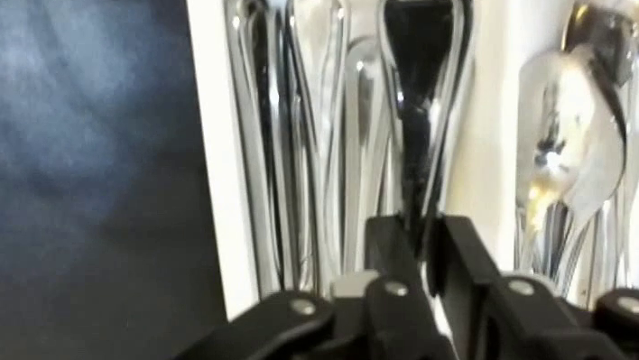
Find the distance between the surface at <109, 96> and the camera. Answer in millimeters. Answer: roughly 232 mm
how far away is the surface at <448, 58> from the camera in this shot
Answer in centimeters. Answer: roughly 16.5 cm
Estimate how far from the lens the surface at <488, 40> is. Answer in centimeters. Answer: roughly 21.4 cm
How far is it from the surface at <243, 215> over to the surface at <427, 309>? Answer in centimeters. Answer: roughly 9.4 cm
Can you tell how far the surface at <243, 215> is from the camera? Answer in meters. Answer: roughly 0.203 m
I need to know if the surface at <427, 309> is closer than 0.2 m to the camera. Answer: yes
